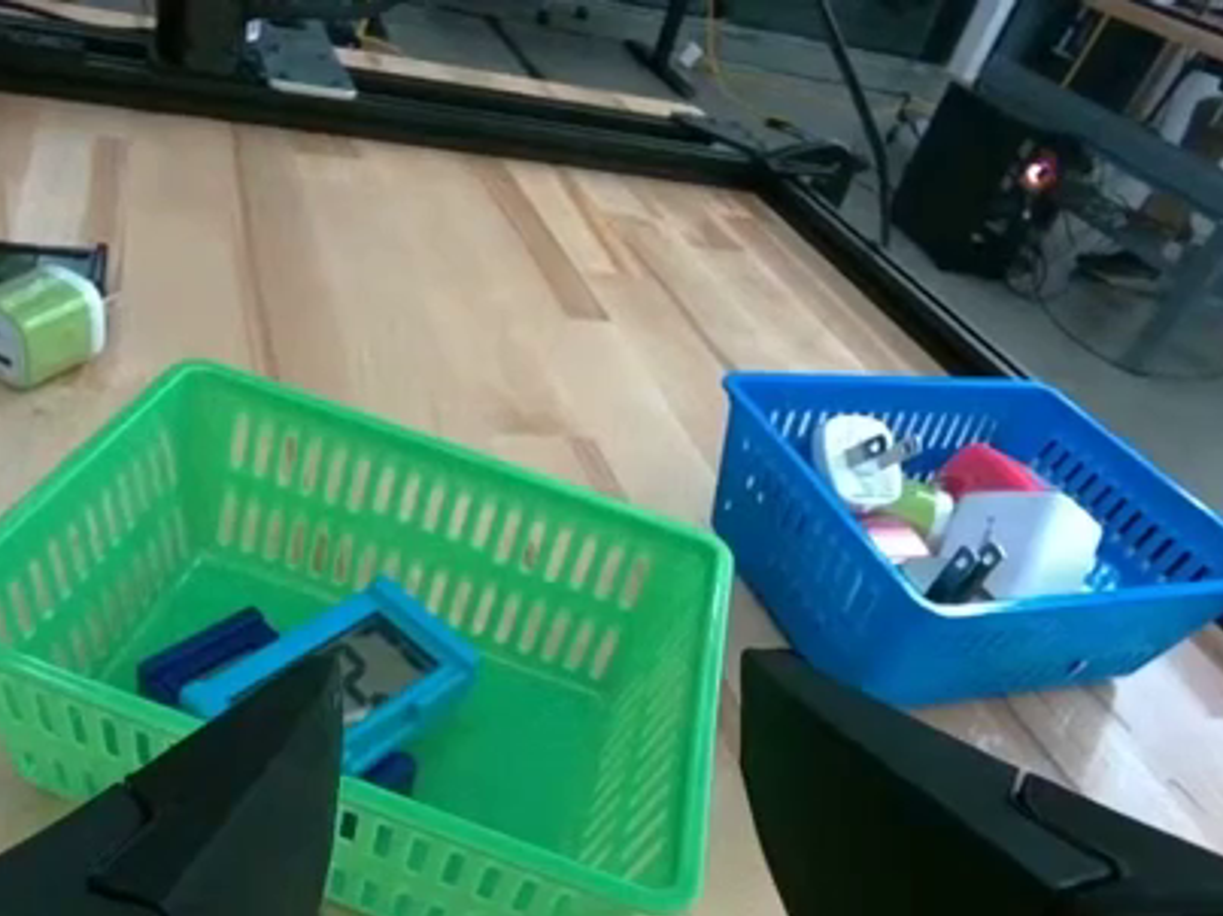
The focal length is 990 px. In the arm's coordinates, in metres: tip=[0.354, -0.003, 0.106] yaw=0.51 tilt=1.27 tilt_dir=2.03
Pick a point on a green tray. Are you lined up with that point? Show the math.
Green tray: at (50, 547)
Going straight down, the gripper lands: below the image
Offset right in the image ≈ -0.093 m
Offset up in the image ≈ 0.099 m
Image right, in the arm's axes = (cos(yaw), sin(yaw)) = (cos(0.51), sin(0.51)) = (0.873, 0.488)
Image up, in the arm's axes = (-sin(yaw), cos(yaw)) = (-0.488, 0.873)
Move = offset right · image right + offset up · image up = -0.093 · (0.873, 0.488) + 0.099 · (-0.488, 0.873) = (-0.130, 0.041) m
Goal = tip + move = (0.354, -0.003) + (-0.130, 0.041) = (0.224, 0.038) m
Distance to move = √((-0.130)² + 0.041²) = 0.136 m
Lined up (within 0.02 m)? 0.136 ≥ 0.02, so no
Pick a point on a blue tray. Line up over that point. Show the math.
Blue tray: at (1081, 635)
Going straight down, the gripper lands: below the image
Offset right in the image ≈ 0.191 m
Offset up in the image ≈ 0.138 m
Image right, in the arm's axes = (cos(yaw), sin(yaw)) = (cos(0.51), sin(0.51)) = (0.873, 0.488)
Image up, in the arm's axes = (-sin(yaw), cos(yaw)) = (-0.488, 0.873)
Move = offset right · image right + offset up · image up = 0.191 · (0.873, 0.488) + 0.138 · (-0.488, 0.873) = (0.099, 0.214) m
Goal = tip + move = (0.354, -0.003) + (0.099, 0.214) = (0.453, 0.211) m
Distance to move = √(0.099² + 0.214²) = 0.236 m
Lined up before moving (within 0.02 m)? 0.236 ≥ 0.02, so no
